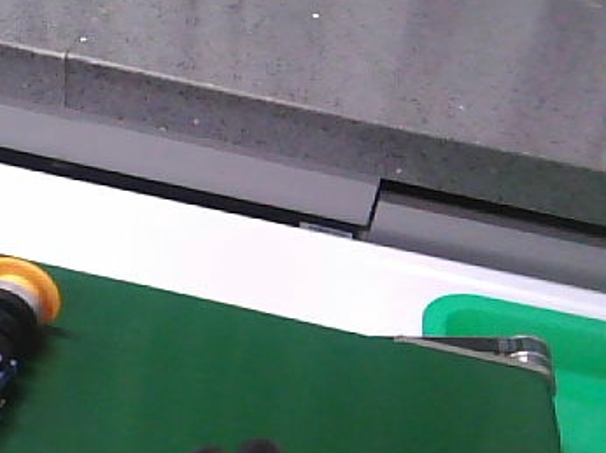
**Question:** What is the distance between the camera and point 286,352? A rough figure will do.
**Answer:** About 40 cm.

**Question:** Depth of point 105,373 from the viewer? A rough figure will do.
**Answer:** About 37 cm.

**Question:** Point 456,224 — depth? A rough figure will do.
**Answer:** About 60 cm.

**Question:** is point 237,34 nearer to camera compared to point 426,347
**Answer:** Nope.

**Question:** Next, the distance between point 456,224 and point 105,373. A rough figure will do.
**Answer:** About 31 cm.

